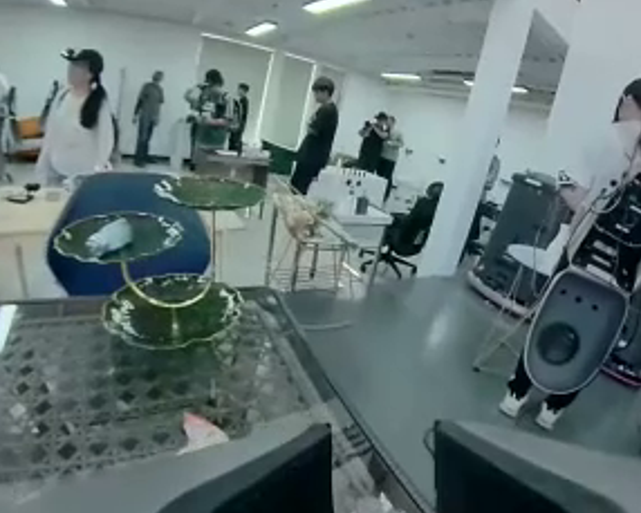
1. The spot at pixel [561, 355] — depth (m)?
1.05 m.
2. Depth ordering question: the spot at pixel [514, 426] in front of the spot at pixel [236, 415] relative to the camera? Answer yes or no.
No.
3. How far away does the spot at pixel [550, 334] sit from the point where this was shot (m)?
1.07 m.
4. Can you tell how far the spot at pixel [485, 305] is from the camera (m)?
2.41 m.
5. how far away is the spot at pixel [608, 48] from the camera in this shot
(Unit: m)
2.03 m.
6. Compute the depth of the spot at pixel [521, 36] in camera coordinates. (Unit: m)
2.03 m.
